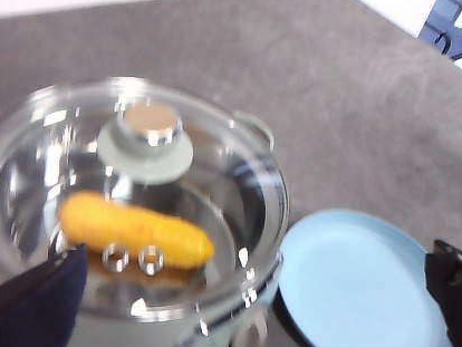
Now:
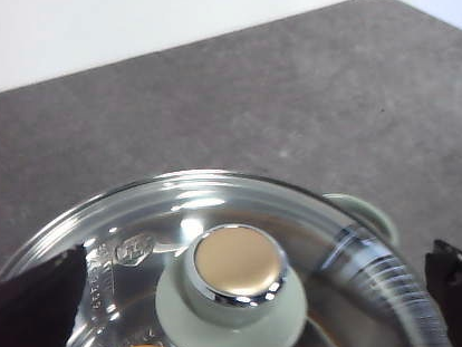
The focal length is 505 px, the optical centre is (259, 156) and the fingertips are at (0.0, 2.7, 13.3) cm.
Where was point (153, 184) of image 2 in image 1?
[104, 82]
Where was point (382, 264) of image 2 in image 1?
[254, 155]
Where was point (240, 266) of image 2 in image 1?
[151, 121]
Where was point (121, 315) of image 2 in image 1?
[78, 180]
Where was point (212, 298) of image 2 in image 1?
[133, 139]
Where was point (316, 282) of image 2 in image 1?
[209, 168]
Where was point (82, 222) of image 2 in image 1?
[55, 101]
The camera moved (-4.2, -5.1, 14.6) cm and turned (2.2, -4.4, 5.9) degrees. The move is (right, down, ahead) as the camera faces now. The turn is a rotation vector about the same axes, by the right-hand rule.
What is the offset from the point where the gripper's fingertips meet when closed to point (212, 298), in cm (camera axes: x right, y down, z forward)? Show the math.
Match in image 1: (133, 139)
Lens distortion: small
With the camera's turn undone = (133, 139) rotated by (-2.2, 4.4, -5.9) degrees = (173, 169)
Shift in y = 169 - 298 = -129 px
Pixels from centre = 169 - 156 = 13 px
Depth = (focal length · move down - pixels from centre · move ahead) / shift = (505 · (-5.1) - 13 · 14.6) / (-129) = (-2575.5 - 189.8) / (-129) = -2765.3 / (-129) = 21.4 cm
Right of the camera = (x - centre x) · depth / focal length = (212 - 259) · 21.4 / 505 = -2.0 cm
Down from the camera = (y - centre y) · depth / focal length = (298 - 156) · 21.4 / 505 = 6.0 cm
Offset = (right, down, depth) - fingertips = (-2.0, 6.0, 21.4) - (0.0, 2.7, 13.3) = (-2.0, 3.3, 8.1) cm
If I closed now, would that point be between the fingertips? no
